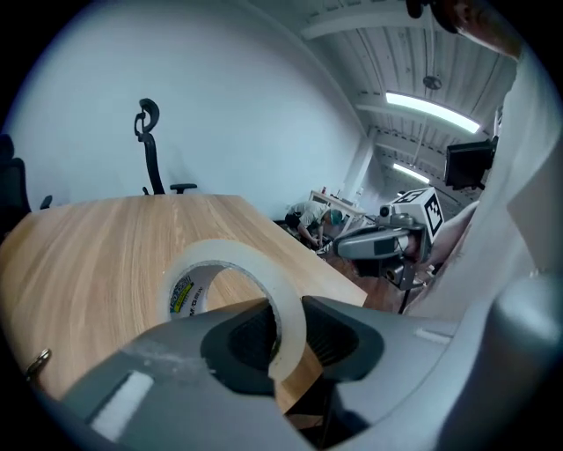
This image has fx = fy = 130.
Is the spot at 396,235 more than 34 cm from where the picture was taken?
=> No
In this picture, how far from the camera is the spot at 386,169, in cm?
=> 412.3 cm
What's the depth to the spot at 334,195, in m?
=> 3.128 m
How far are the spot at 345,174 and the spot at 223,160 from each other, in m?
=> 2.946 m
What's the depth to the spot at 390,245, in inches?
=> 5.5 in
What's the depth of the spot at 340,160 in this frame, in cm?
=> 266.3 cm
